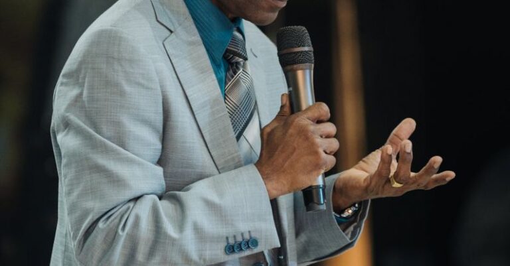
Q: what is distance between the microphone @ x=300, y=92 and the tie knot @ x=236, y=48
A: 0.2 metres
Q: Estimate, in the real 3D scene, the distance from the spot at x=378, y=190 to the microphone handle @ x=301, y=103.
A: 0.2 metres
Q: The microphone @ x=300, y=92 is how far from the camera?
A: 1.3 metres
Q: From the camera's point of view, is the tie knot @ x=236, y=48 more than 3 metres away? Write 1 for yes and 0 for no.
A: 0
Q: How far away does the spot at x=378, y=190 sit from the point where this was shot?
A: 1.4 metres
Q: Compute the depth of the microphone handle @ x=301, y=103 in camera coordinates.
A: 1.3 metres
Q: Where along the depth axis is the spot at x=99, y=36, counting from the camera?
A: 1.3 metres
